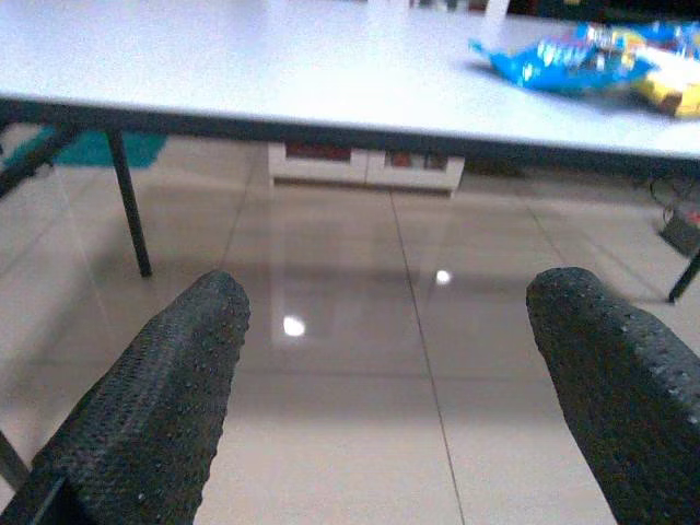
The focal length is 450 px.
> Range to the spot at (x=540, y=325)? Reply in plain English.
The camera depth at the spot at (x=540, y=325) is 9.8 centimeters.
> What's the camera depth reading for the spot at (x=161, y=475)? Reply in plain English.
From the lens, the spot at (x=161, y=475) is about 6.2 centimeters away.
> Compare the depth of the spot at (x=607, y=91) and the spot at (x=299, y=100); which is closer to the camera? Reply in plain English.
Between the spot at (x=607, y=91) and the spot at (x=299, y=100), the one closer to the camera is the spot at (x=299, y=100).
> Say the depth of the spot at (x=196, y=119). Reply in plain English.
The spot at (x=196, y=119) is at a depth of 35.5 centimeters.
> In this picture, how far from the camera is the spot at (x=12, y=259)? Reply in plain English.
The spot at (x=12, y=259) has a depth from the camera of 116.0 centimeters.
> Find the real distance, not the image one, between the spot at (x=12, y=259) and the spot at (x=299, y=100). Reply in plain English.
Going straight from the spot at (x=12, y=259) to the spot at (x=299, y=100) covers 115.8 centimeters.
> How far away from the viewer does the spot at (x=242, y=108) sit? Reply in plain English.
Along the camera's viewing axis, the spot at (x=242, y=108) is 35.7 centimeters out.
> How far are the spot at (x=242, y=108) and the spot at (x=196, y=119) from each other? Reply in plain English.
Going straight from the spot at (x=242, y=108) to the spot at (x=196, y=119) covers 3.8 centimeters.
